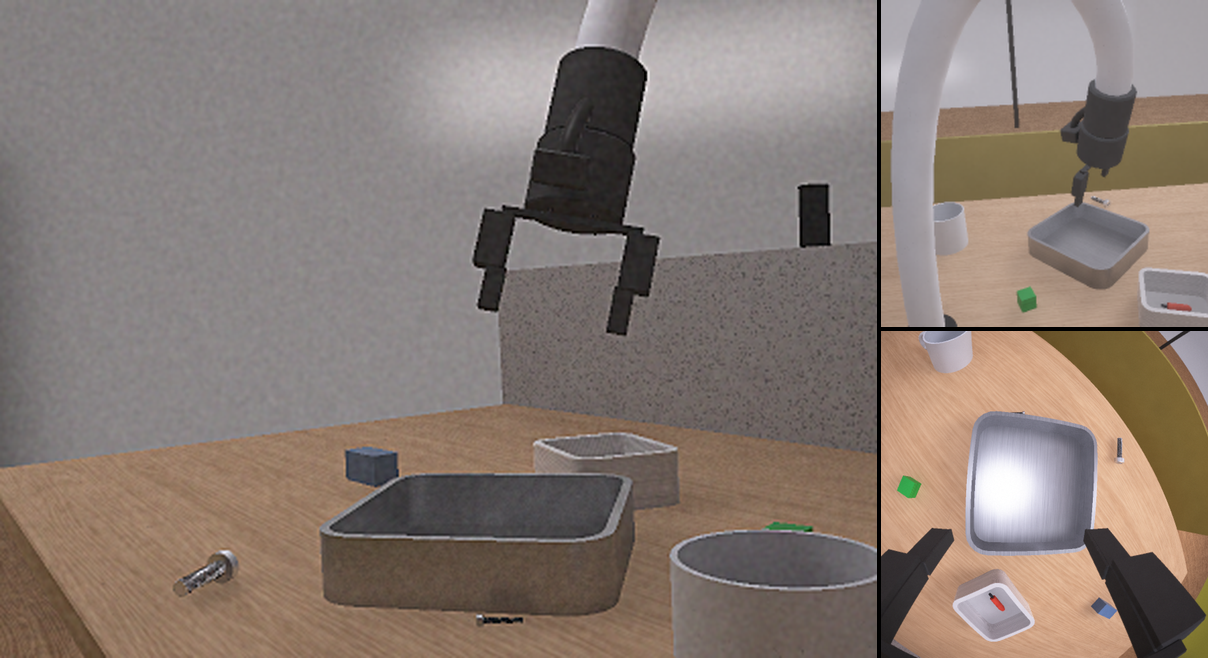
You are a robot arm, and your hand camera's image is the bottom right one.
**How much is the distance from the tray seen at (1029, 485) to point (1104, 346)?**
Around 54.0 cm.

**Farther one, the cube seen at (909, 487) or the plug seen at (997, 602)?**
The plug.

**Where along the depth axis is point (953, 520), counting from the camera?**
Around 24.4 cm.

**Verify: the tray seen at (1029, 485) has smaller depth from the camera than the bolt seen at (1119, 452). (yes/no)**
Yes.

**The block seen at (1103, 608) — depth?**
Around 30.6 cm.

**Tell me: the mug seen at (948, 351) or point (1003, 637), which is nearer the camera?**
The mug seen at (948, 351).

